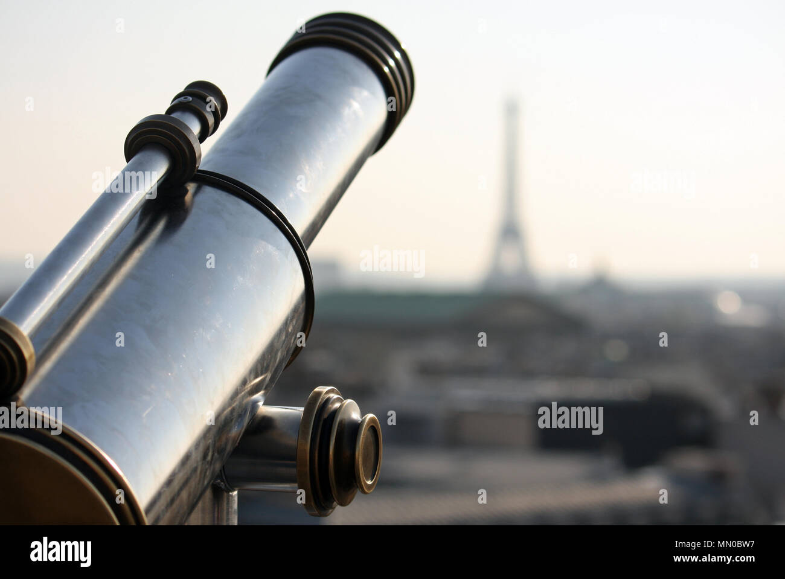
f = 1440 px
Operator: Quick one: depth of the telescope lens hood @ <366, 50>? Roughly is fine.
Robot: 1.07 meters.
